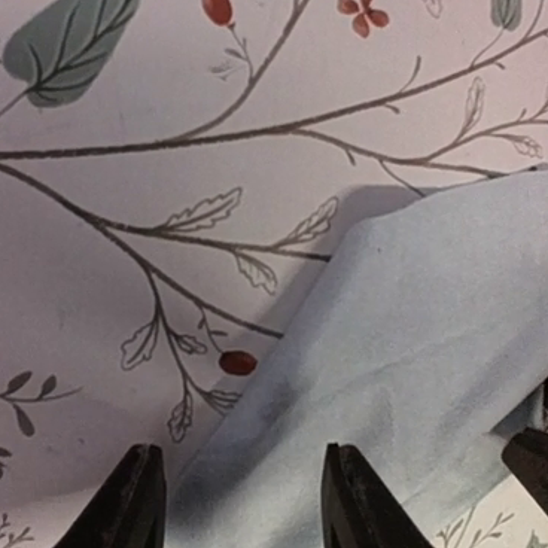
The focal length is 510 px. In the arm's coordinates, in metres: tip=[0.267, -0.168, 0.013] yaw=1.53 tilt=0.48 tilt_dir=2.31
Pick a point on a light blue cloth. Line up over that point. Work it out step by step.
Light blue cloth: at (423, 340)
Going straight down, the gripper lands at: (230, 446)
Gap right in the picture ~ 0.050 m
Gap up in the picture ~ 0.017 m
Picture right, in the arm's axes = (cos(yaw), sin(yaw)) = (cos(1.53), sin(1.53)) = (0.041, 0.999)
Picture up, in the arm's axes = (-sin(yaw), cos(yaw)) = (-0.999, 0.041)
Move = gap right * picture right + gap up * picture up = 0.050 * (0.041, 0.999) + 0.017 * (-0.999, 0.041) = (-0.015, 0.051) m
Target = tip + move = (0.267, -0.168) + (-0.015, 0.051) = (0.252, -0.117) m
Length of the move = sqrt((-0.015)**2 + 0.051**2) = 0.053 m
Lined up before moving (within 0.02 m)? 0.053 >= 0.02, so no
